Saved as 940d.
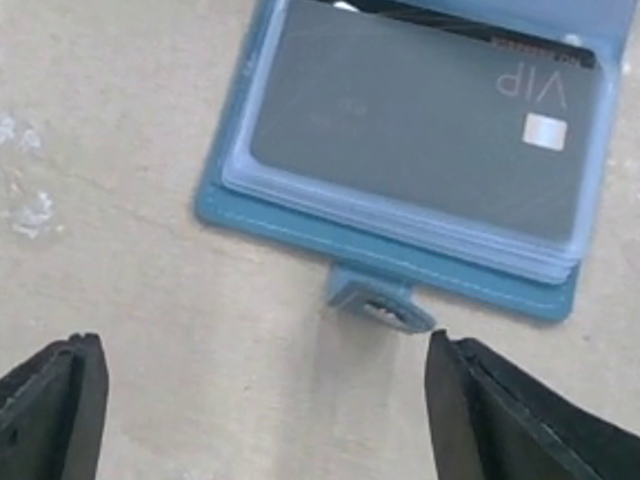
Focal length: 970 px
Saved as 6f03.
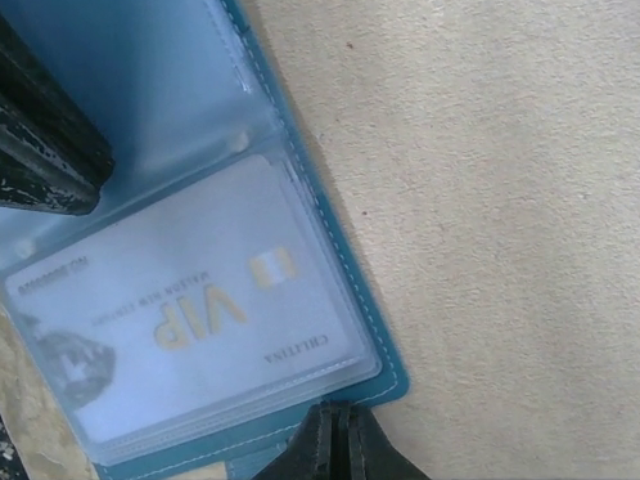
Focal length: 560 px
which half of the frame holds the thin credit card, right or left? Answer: Left.
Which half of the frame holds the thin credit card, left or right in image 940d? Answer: Right.
